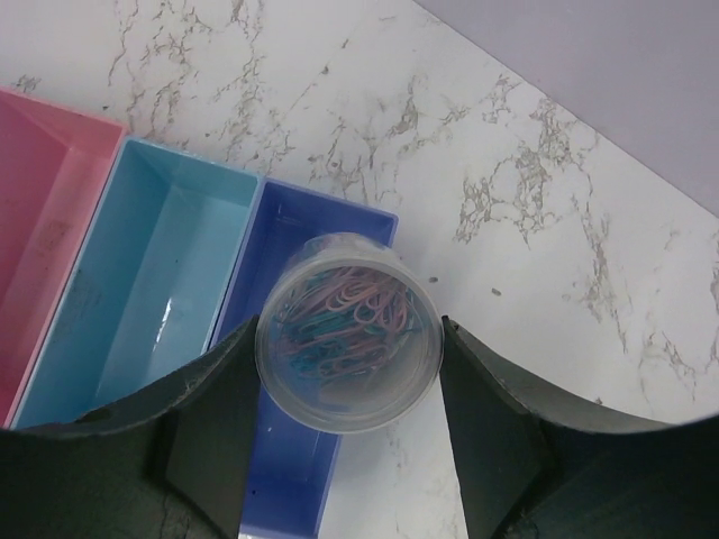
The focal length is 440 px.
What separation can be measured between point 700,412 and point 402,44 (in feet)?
1.127

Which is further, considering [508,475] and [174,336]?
[174,336]

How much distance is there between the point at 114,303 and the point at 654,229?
379 millimetres

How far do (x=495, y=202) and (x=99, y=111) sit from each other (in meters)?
0.284

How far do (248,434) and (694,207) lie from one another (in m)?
0.370

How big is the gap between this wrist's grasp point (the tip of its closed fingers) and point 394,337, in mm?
15

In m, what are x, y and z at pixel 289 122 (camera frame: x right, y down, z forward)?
(-0.048, -0.105, 0.311)

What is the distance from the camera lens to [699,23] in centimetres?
23.6

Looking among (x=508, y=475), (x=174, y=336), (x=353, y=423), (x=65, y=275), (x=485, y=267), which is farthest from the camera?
(x=485, y=267)

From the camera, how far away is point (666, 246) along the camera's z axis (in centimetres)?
32.6

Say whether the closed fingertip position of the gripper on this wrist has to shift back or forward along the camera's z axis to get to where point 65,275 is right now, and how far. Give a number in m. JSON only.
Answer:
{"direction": "forward", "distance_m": 0.062}

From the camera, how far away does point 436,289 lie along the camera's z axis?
0.994ft

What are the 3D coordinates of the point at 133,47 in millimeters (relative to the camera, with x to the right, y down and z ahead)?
(-159, -158, 308)

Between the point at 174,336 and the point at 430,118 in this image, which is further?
the point at 430,118

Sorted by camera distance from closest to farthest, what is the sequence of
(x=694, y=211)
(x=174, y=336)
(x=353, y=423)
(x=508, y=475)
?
(x=508, y=475) < (x=353, y=423) < (x=174, y=336) < (x=694, y=211)

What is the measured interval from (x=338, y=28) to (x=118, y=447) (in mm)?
337

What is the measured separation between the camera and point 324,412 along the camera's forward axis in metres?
0.145

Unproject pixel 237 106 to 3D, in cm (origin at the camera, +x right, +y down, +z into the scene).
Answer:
(-8.5, -11.6, 30.9)

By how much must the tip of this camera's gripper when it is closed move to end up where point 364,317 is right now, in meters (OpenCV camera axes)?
(0.004, -0.005, 0.000)

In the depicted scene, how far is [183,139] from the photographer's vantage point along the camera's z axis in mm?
301

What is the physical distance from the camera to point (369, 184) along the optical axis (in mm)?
310

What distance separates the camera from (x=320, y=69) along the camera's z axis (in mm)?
319

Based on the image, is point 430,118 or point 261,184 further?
point 430,118

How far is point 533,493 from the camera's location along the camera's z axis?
7.0cm

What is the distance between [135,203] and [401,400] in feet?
0.640

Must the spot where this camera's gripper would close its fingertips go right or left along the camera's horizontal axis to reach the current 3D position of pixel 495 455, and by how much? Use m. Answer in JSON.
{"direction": "right", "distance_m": 0.030}

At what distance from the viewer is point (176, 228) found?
28.9cm
